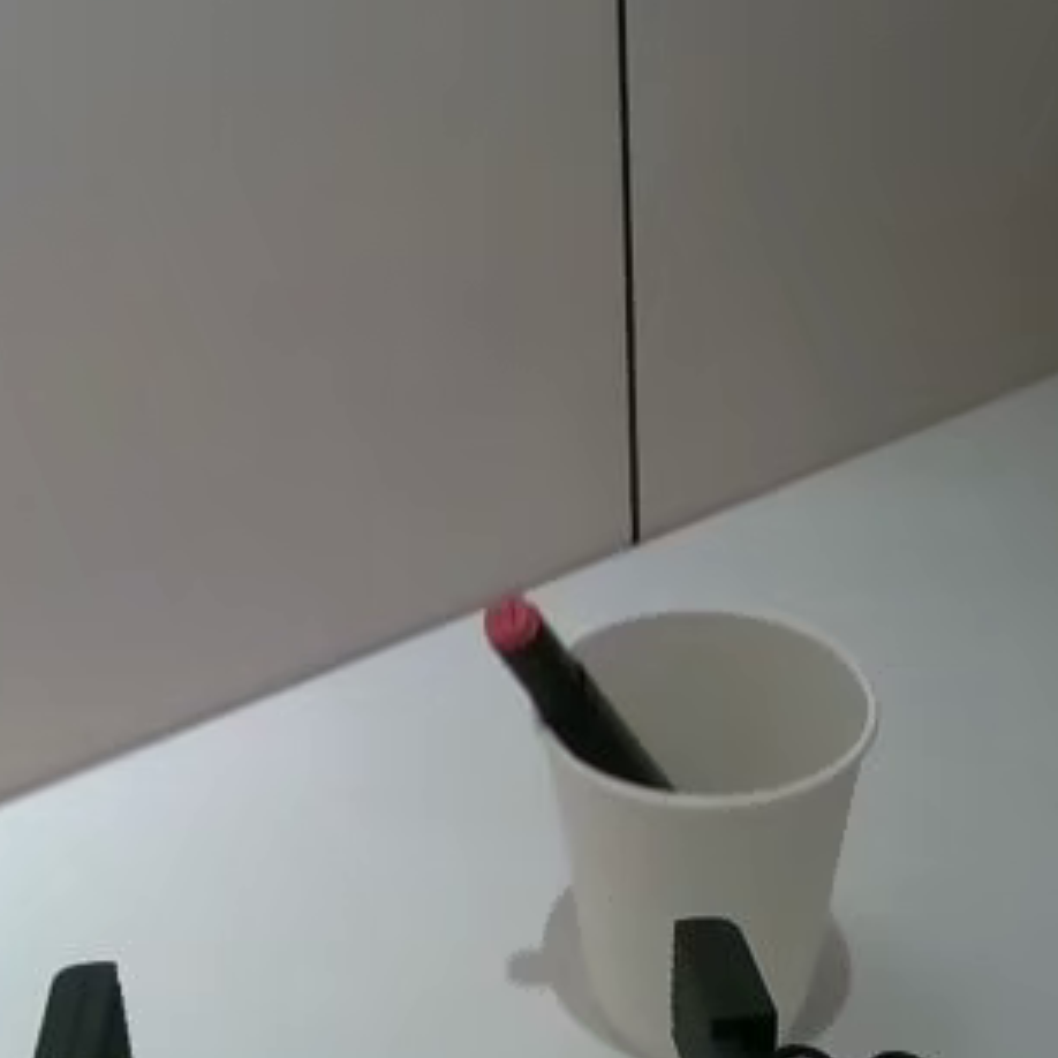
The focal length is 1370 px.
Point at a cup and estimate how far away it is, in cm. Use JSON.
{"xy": [755, 710], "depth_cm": 39.6}
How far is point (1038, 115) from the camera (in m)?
0.647
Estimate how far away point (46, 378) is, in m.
0.463
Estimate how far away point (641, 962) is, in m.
0.379
